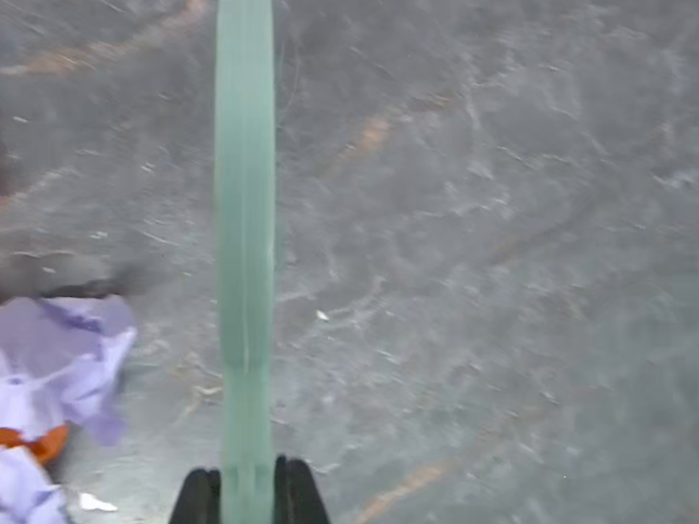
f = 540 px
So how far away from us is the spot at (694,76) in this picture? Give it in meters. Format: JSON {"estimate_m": 0.374}
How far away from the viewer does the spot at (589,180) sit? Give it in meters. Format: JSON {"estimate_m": 0.345}
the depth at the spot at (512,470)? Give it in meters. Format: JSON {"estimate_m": 0.331}
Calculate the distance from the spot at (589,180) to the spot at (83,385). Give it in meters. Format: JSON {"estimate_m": 0.295}
